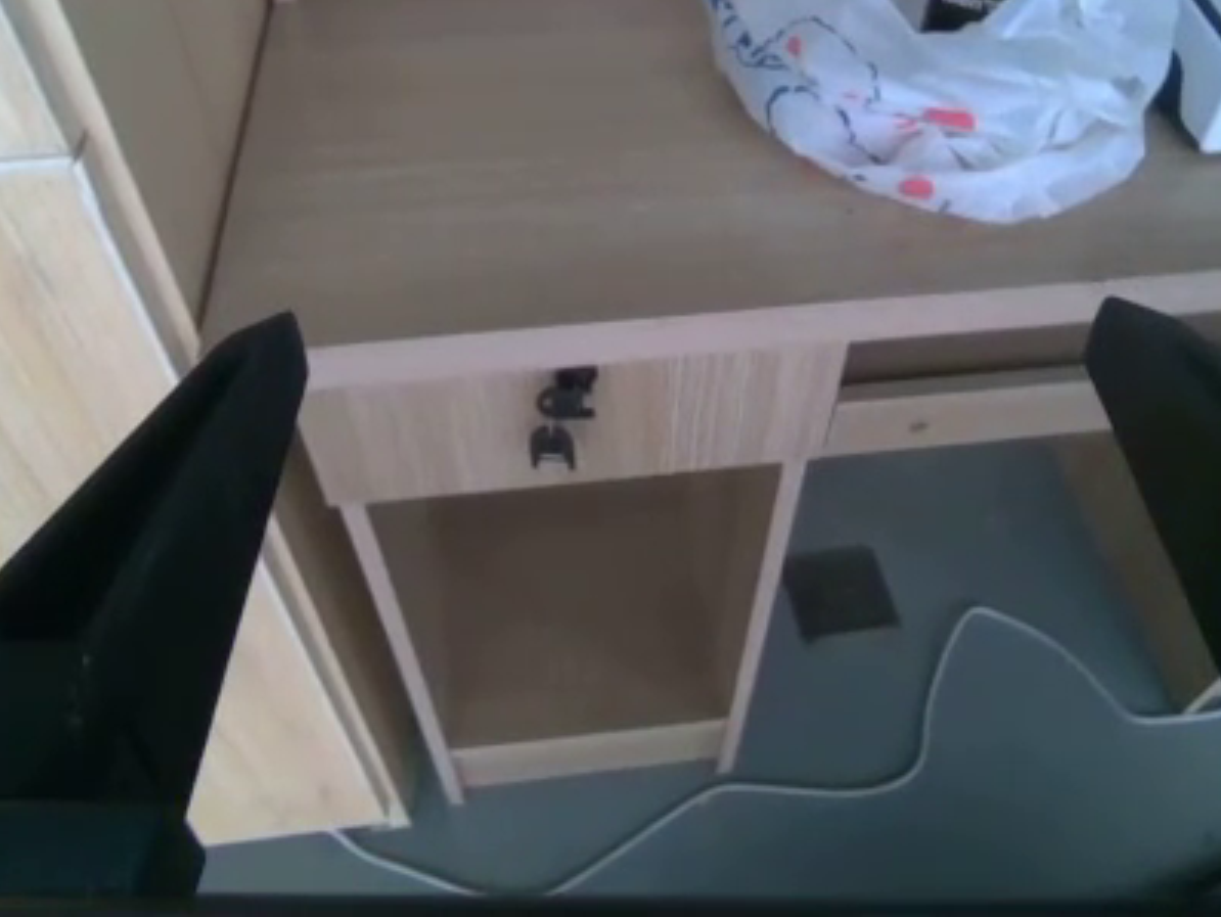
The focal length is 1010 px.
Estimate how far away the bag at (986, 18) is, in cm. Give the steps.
Real span ≈ 24.1 cm
Edges: (710, 18), (1176, 18)
Apparent span = 1176 − 710 = 466 px
Distance = focal length × real span / apparent span = 1010 × 24.1 / 466 = 52.2 cm
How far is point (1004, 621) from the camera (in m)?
1.145
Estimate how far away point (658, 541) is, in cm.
107.3
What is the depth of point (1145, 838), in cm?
100.7
